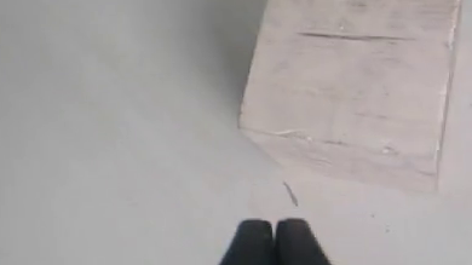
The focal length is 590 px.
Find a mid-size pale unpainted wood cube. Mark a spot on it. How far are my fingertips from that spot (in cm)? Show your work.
Where the fingertips would meet: at (267, 255), depth ≈ 12.0 cm
Mid-size pale unpainted wood cube: at (349, 87), depth ≈ 23.2 cm
Ahead = object depth − fingertip depth = 23.2 − 12.0 = 11.2 cm
Right of the fingertips ≈ 3.1 cm
Down from the fingertips ≈ -3.6 cm
Straight-line distance = √(ahead² + right² + down²) = √(11.2² + 3.1² + (-3.6)²) = 12.2 cm
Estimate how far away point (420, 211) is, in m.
0.294
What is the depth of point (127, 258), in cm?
32.9
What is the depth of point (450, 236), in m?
0.287
